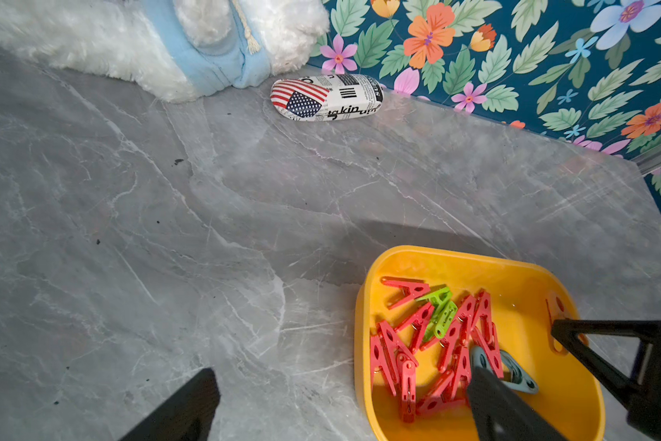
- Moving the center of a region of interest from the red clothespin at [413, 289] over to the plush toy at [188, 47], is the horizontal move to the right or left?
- Left.
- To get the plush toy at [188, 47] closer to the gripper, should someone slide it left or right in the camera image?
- Right.
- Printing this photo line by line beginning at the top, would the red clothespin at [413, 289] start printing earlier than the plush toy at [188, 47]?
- No.
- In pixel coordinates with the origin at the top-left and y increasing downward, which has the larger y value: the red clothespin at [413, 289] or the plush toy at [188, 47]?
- The red clothespin.
